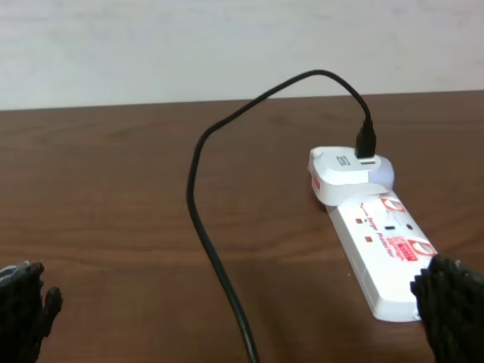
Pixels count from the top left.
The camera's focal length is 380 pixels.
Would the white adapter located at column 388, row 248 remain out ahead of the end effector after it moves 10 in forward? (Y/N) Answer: N
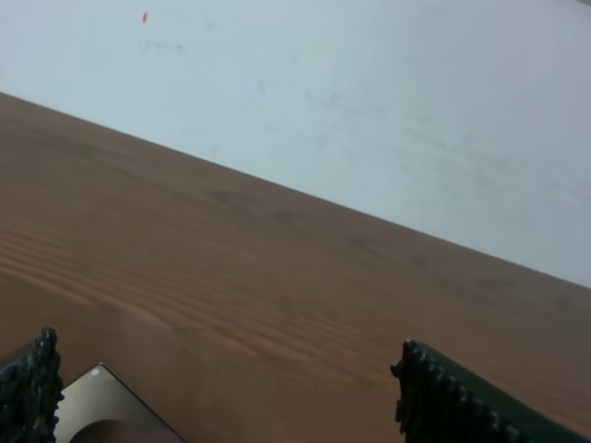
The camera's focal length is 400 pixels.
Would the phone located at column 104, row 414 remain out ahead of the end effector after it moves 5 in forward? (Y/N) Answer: N
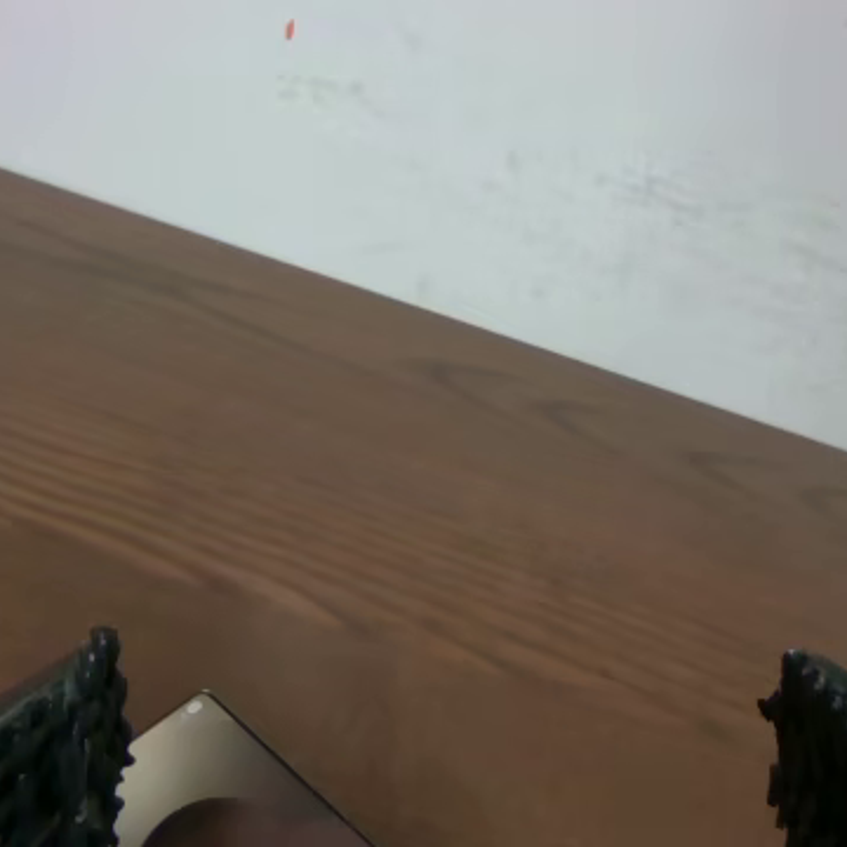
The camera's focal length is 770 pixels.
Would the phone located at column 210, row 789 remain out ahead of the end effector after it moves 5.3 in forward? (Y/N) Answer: N
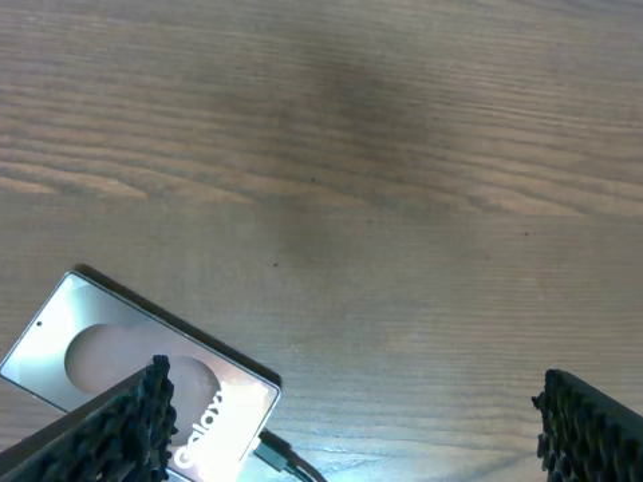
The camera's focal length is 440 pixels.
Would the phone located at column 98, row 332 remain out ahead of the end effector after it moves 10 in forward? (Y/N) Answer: N
